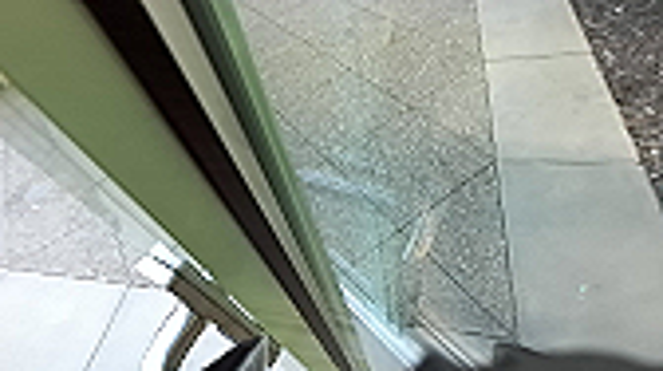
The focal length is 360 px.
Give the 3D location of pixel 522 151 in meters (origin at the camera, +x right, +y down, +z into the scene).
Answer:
(0.640, -0.112, 1.182)

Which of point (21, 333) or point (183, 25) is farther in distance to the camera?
point (21, 333)

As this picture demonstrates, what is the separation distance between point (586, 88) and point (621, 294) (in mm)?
741

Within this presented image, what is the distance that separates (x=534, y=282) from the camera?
3.227 ft

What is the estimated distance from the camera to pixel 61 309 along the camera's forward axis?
1.194 metres

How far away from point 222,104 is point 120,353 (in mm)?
1221

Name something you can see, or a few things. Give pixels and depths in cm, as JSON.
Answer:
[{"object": "light walkway", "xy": [566, 199], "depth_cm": 106.7}]

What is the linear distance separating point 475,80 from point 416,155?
465mm

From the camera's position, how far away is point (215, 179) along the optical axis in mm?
177

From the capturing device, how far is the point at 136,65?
125 mm

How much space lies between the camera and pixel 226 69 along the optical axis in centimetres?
17.0

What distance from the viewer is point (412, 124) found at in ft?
4.004

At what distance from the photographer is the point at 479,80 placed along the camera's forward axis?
4.521 feet

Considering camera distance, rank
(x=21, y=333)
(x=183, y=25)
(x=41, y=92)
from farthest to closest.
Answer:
(x=21, y=333)
(x=183, y=25)
(x=41, y=92)

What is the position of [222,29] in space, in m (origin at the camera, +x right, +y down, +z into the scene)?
(-0.049, -0.071, 0.161)

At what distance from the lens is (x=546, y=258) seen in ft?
3.285

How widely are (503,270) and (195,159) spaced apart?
1048 mm

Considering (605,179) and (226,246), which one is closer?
(226,246)
